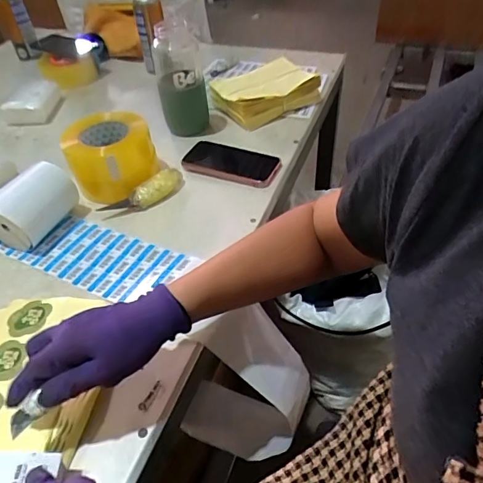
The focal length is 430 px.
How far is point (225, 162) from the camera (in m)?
0.733
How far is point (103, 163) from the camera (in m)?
0.664
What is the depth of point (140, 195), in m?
0.675
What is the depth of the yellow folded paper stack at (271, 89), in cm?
88.4
